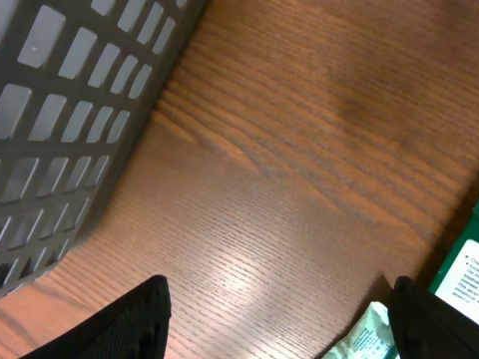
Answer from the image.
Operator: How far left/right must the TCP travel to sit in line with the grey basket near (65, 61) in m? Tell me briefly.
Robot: Should be 0.102 m to the left.
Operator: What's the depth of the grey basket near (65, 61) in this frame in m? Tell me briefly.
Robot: Looks like 0.156 m.
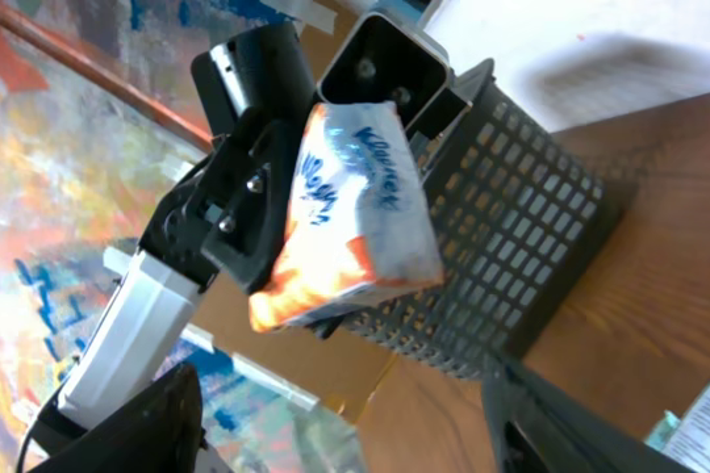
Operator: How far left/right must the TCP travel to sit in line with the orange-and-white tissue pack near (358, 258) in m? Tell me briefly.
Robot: Should be 0.007 m to the right.
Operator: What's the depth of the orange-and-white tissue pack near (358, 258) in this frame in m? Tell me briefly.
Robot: Looks like 0.099 m.
